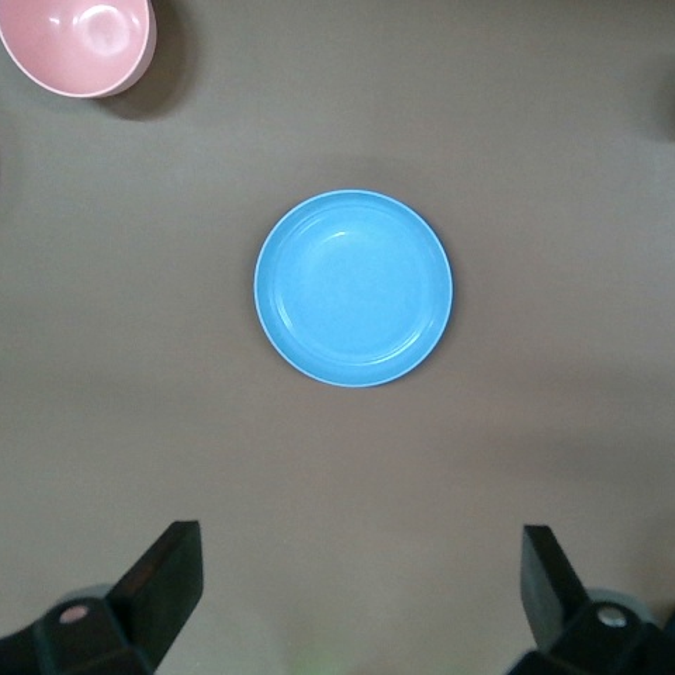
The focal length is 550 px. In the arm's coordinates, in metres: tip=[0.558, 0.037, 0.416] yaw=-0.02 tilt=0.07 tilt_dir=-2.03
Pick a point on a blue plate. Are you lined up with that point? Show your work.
Blue plate: pixel (353, 280)
Where the gripper would land: (400, 327)
Gap right in the image ≈ -0.047 m
Gap up in the image ≈ 0.049 m
Image right, in the arm's axes = (cos(yaw), sin(yaw)) = (cos(-0.02), sin(-0.02)) = (1.000, -0.020)
Image up, in the arm's axes = (-sin(yaw), cos(yaw)) = (0.020, 1.000)
Move = gap right × image right + gap up × image up = -0.047 × (1.000, -0.020) + 0.049 × (0.020, 1.000) = (-0.046, 0.050) m
New position = tip + move = (0.558, 0.037) + (-0.046, 0.050) = (0.512, 0.087) m
Distance to move = √((-0.046)² + 0.050²) = 0.068 m
Lined up (within 0.02 m)? 0.068 ≥ 0.02, so no
